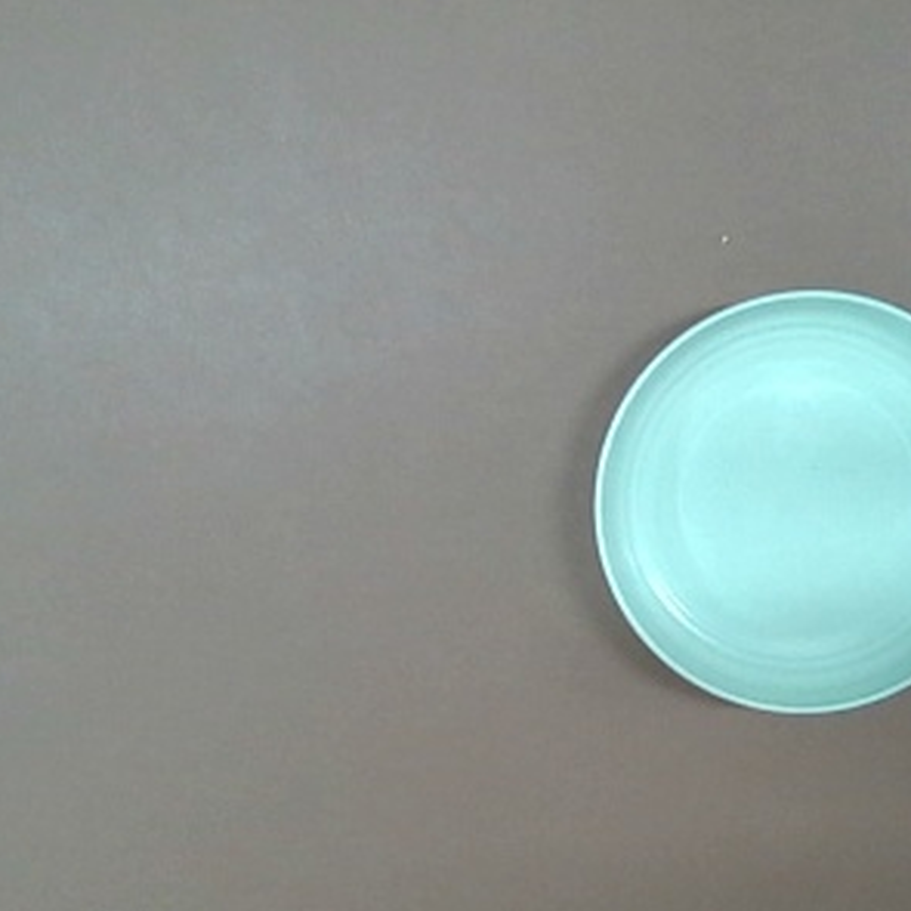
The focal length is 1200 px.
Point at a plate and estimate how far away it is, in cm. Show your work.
Position in the image: (810, 461)
Edge pixels: (809, 291), (809, 711)
Apparent span = 711 - 291 = 420 px
Actual span ≈ 18.3 cm
Depth = focal length * actual span / apparent span = 1200 * 18.3 / 420 = 52.3 cm
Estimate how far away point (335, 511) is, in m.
0.544
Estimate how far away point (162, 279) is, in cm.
53.1
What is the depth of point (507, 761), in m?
0.558
